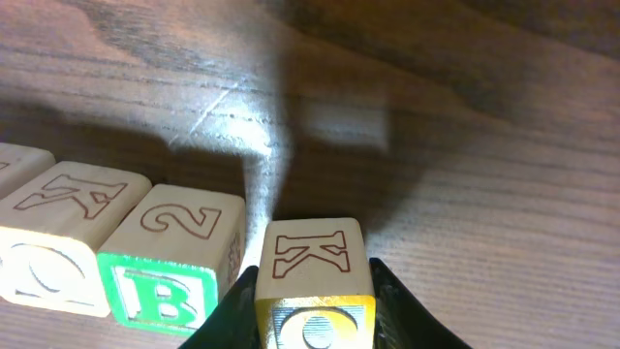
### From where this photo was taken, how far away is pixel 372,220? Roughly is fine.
The camera is 10 centimeters from pixel 372,220.

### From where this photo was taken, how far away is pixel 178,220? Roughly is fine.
The camera is 9 centimeters from pixel 178,220.

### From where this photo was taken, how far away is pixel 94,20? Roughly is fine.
The camera is 8 centimeters from pixel 94,20.

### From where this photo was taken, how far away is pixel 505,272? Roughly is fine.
The camera is 11 centimeters from pixel 505,272.

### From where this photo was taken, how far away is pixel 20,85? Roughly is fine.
The camera is 9 centimeters from pixel 20,85.

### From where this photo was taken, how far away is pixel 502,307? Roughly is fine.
The camera is 12 centimeters from pixel 502,307.

